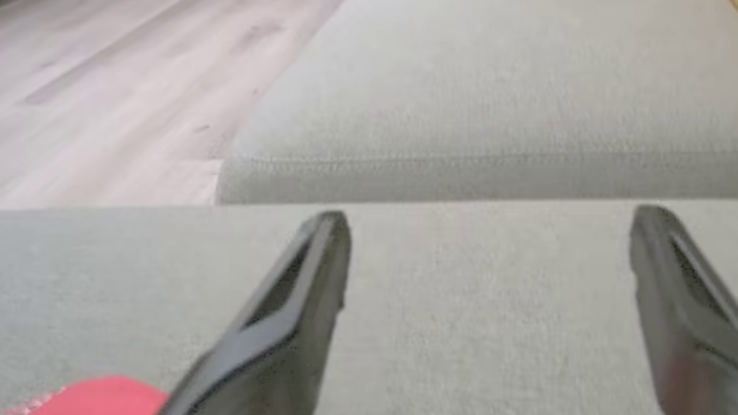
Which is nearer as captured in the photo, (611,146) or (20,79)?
(611,146)

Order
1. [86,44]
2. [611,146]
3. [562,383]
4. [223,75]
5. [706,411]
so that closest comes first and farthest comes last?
[706,411]
[562,383]
[611,146]
[223,75]
[86,44]

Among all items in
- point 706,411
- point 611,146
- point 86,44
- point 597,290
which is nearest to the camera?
point 706,411

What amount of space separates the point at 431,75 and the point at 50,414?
487 millimetres

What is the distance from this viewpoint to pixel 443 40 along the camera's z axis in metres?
0.741

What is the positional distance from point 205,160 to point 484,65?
2.882 ft

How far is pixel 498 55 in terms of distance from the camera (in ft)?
2.230

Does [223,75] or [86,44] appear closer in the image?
[223,75]

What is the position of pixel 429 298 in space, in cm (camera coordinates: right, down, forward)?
(3.1, 4.7, 35.8)

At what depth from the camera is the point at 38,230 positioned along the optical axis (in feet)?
1.676

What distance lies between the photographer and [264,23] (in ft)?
7.220

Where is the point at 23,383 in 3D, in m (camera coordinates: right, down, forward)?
(-0.160, 0.082, 0.357)

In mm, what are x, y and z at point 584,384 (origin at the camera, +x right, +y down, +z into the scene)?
(92, 76, 289)

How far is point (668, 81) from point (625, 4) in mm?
221

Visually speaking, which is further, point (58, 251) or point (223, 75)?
point (223, 75)

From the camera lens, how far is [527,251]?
38.4 cm

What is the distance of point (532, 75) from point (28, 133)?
4.579 ft

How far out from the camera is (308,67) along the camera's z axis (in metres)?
0.773

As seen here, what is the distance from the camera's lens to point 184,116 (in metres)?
1.651

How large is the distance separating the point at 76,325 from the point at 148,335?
46 millimetres

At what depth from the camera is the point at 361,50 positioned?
2.495ft

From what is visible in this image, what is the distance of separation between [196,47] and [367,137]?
1586 mm

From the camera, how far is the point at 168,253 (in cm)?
44.9
